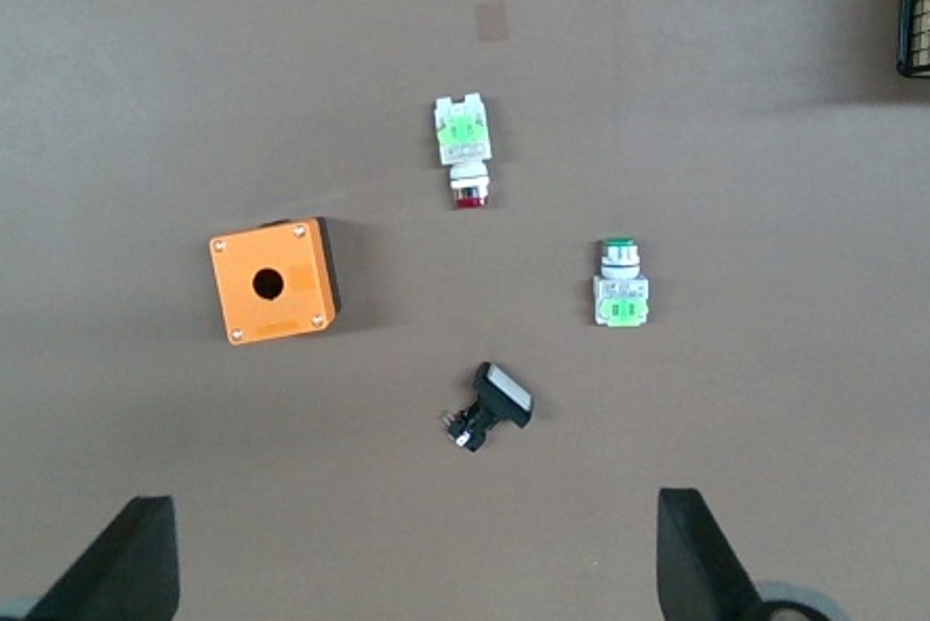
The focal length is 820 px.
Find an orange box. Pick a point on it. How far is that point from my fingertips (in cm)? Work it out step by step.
Where the fingertips would meet: at (422, 511), depth ≈ 16.4 cm
Orange box: at (272, 268), depth ≈ 56.5 cm
Ahead = object depth - fingertip depth = 56.5 - 16.4 = 40.1 cm
Right of the fingertips ≈ -12.9 cm
Down from the fingertips ≈ -1.7 cm
Distance = sqrt(ahead^2 + right^2 + down^2) = sqrt(40.1^2 + (-12.9)^2 + (-1.7)^2) = 42.2 cm
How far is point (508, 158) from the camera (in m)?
0.623
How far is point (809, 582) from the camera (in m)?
0.645
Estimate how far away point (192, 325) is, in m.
0.632
